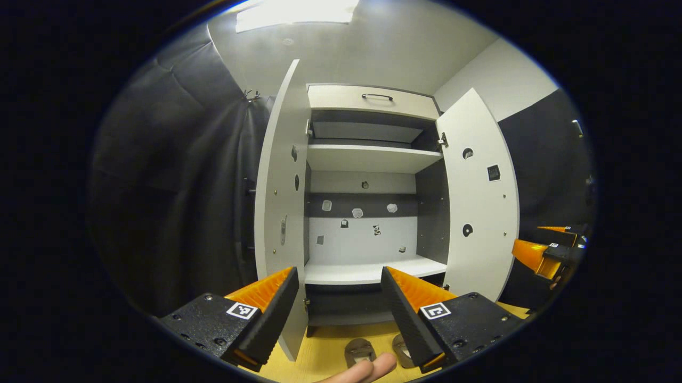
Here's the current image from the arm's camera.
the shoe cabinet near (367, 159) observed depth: 60.9cm
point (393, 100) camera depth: 53.3cm
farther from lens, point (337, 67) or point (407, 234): point (337, 67)
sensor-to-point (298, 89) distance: 30.8cm
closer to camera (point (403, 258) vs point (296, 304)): point (296, 304)
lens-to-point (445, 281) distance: 41.1cm
